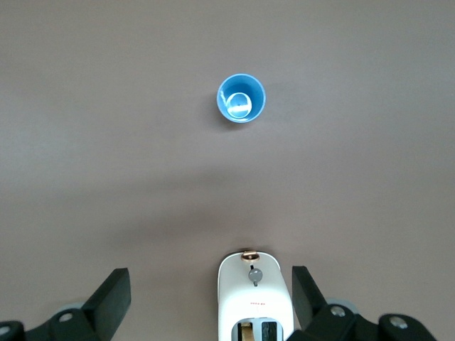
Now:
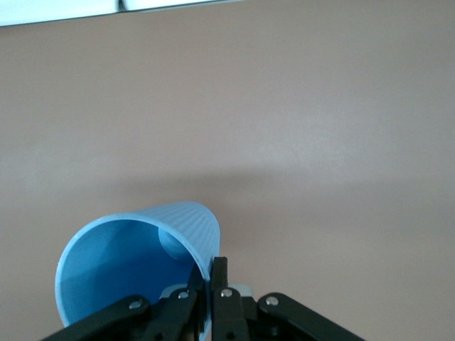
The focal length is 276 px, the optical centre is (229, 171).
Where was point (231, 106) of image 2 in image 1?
[226, 39]
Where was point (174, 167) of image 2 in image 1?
[187, 87]
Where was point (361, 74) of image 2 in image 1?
[316, 11]
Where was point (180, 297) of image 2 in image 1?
on the gripper
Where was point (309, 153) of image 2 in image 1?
[283, 71]
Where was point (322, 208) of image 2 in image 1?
[294, 109]
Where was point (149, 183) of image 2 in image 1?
[169, 100]
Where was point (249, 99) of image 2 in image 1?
[239, 33]
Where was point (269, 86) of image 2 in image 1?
[253, 23]
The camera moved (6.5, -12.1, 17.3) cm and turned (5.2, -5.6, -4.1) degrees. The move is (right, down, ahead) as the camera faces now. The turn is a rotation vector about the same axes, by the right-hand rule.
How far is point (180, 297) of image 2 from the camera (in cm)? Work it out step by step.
Match in image 1: it moves with the camera, so can't triangulate
Depth ≈ 11.5 cm
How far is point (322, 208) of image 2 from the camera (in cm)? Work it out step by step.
Match in image 1: (294, 109)
Lens distortion: small
With the camera's turn undone = (294, 109) rotated by (-5.2, 5.6, 4.1) degrees = (325, 139)
Disparity in y = 139 - 208 = -69 px
Pixels from centre = 139 - 171 = -32 px
Depth = (focal length × move down - pixels from centre × move ahead) / disparity = (276 × (-12.1) - (-32) × 17.3) / (-69) = (-3339.6 - (-553.6)) / (-69) = -2786 / (-69) = 40.4 cm
